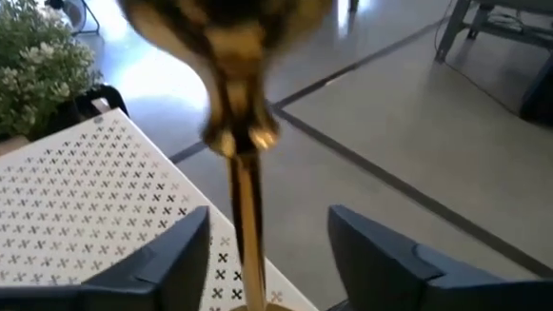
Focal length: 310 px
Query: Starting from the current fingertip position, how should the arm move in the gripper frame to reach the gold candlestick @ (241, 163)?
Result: Left 1 centimetre, up 3 centimetres and back 4 centimetres
